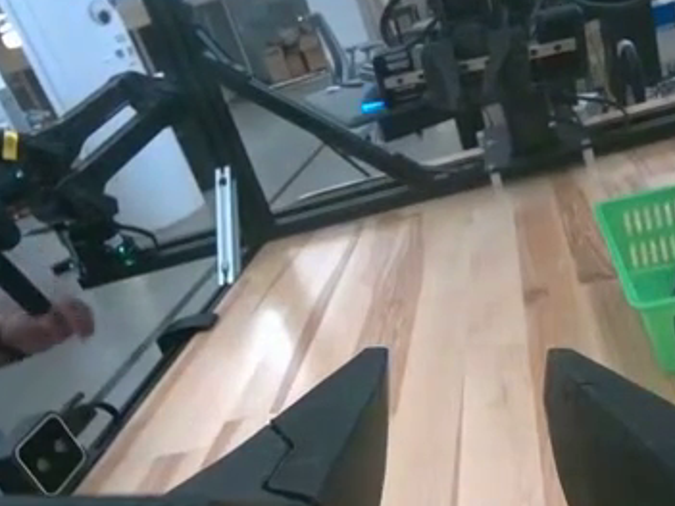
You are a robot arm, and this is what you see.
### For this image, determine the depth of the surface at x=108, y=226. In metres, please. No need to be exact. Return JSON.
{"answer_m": 0.90}

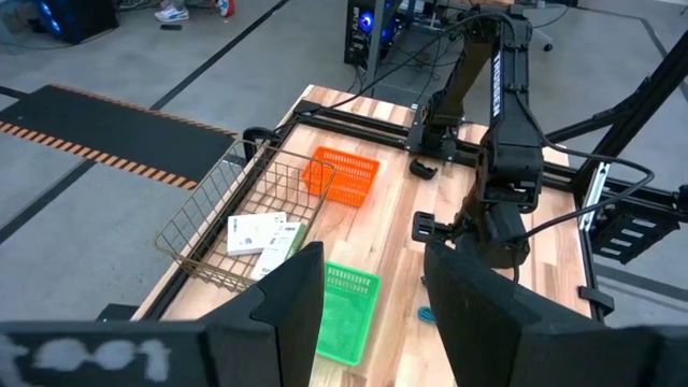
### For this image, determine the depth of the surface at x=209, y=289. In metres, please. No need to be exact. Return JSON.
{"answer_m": 0.62}

